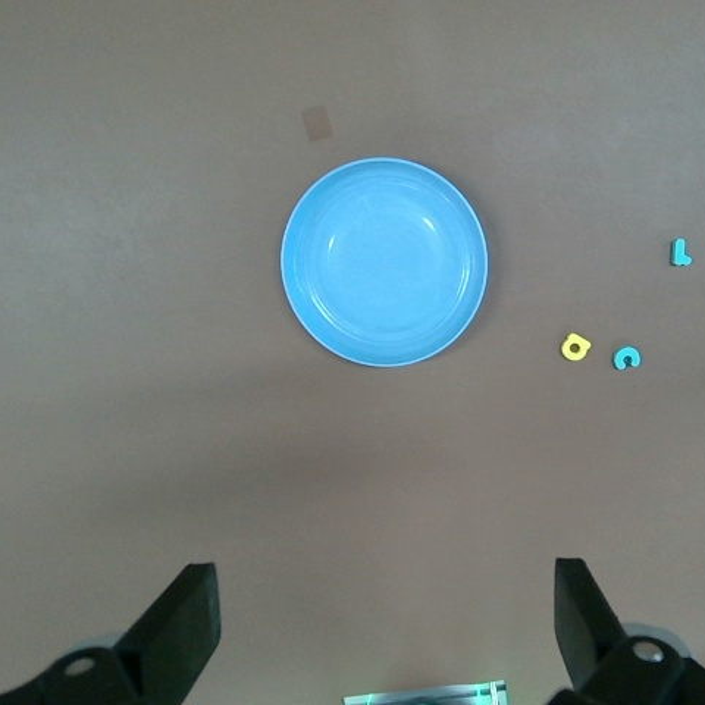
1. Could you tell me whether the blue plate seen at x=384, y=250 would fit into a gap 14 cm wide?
no
